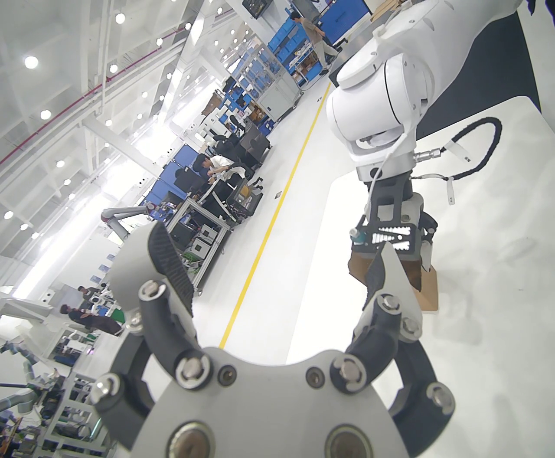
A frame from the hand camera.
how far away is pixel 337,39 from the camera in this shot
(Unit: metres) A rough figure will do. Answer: 4.8 meters
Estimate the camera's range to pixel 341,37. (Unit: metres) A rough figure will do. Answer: 4.8 meters
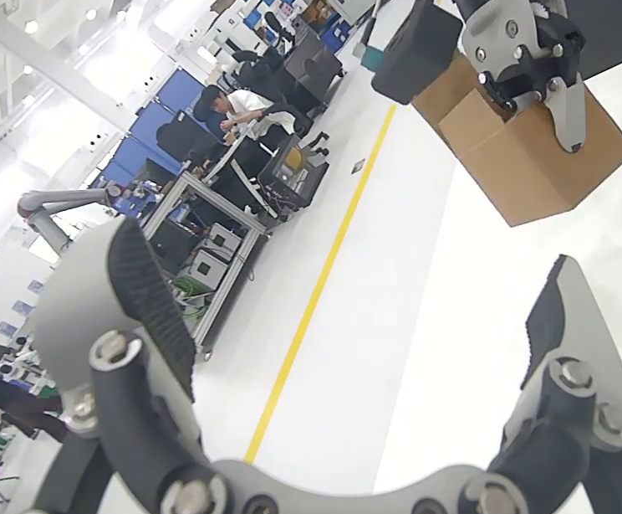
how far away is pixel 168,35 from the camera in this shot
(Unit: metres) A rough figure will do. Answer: 6.7 meters
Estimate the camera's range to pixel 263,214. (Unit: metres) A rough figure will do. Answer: 3.7 meters
